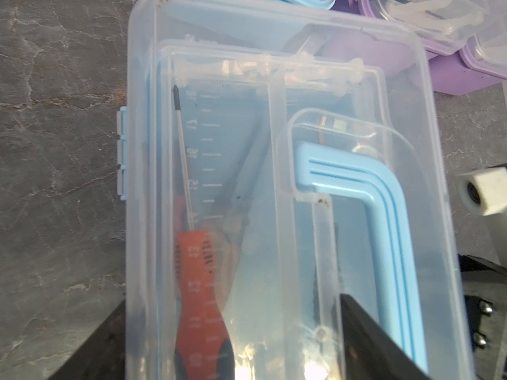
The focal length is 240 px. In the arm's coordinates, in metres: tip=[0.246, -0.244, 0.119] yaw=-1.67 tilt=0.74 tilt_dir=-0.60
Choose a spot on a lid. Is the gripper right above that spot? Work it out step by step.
Lid: pixel (446, 2)
Where the gripper would land: (177, 263)
Gap right in the picture ≈ 0.230 m
Gap up in the picture ≈ 0.223 m
Picture right, in the arm's axes = (cos(yaw), sin(yaw)) = (cos(-1.67), sin(-1.67)) = (-0.099, -0.995)
Picture up, in the arm's axes = (-sin(yaw), cos(yaw)) = (0.995, -0.099)
Move = gap right × picture right + gap up × picture up = 0.230 × (-0.099, -0.995) + 0.223 × (0.995, -0.099) = (0.199, -0.251) m
New position = tip + move = (0.246, -0.244) + (0.199, -0.251) = (0.445, -0.495) m
Distance to move = √(0.199² + (-0.251)²) = 0.320 m
Lined up (within 0.02 m)? 0.320 ≥ 0.02, so no
